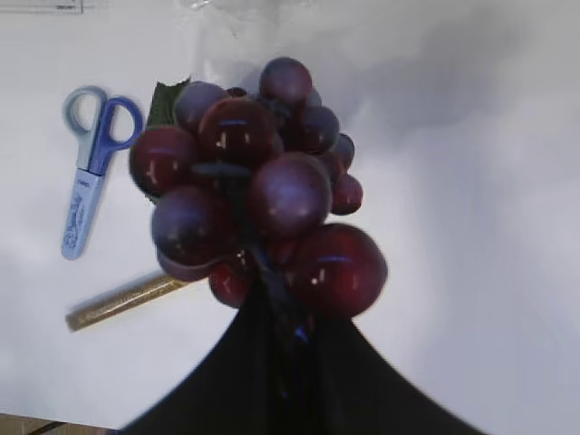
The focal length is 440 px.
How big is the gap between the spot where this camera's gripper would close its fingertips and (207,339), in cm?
22.8

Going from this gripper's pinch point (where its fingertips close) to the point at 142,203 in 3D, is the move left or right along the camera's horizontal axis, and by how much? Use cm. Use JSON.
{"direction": "left", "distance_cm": 10.3}

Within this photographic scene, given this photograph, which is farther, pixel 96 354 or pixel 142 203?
pixel 96 354

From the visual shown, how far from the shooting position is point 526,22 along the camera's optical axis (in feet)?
0.84

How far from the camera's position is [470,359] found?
0.992 feet

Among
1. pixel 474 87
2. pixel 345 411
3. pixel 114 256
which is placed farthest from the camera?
pixel 114 256

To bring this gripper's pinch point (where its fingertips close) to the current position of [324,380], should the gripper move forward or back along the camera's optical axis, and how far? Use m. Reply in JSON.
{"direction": "back", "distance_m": 0.046}

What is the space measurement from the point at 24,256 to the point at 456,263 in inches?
12.17

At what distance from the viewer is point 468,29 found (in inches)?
10.31

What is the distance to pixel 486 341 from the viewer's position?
0.979 ft

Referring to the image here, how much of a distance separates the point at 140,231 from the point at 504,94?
25.4 cm

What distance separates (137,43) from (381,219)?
0.641ft

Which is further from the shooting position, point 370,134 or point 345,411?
point 370,134

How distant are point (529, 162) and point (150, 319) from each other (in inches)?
10.95

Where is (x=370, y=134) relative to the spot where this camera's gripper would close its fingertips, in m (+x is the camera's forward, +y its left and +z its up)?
(0.161, -0.051, 0.067)

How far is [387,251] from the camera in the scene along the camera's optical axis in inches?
11.65

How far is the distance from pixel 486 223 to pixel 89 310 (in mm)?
281

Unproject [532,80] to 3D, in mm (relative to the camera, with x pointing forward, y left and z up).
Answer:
(263, -141, 70)

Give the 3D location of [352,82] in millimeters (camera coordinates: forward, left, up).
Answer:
(277, -38, 73)

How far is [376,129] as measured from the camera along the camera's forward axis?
28.1cm

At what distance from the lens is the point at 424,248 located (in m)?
0.29

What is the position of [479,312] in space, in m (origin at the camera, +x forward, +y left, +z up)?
(0.295, -0.124, -0.074)

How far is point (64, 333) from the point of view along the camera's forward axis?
0.34 m

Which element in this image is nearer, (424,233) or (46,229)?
(424,233)

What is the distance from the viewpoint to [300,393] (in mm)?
91

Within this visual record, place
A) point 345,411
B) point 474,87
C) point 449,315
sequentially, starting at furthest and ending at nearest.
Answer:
point 449,315 → point 474,87 → point 345,411

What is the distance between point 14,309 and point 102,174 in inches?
5.38
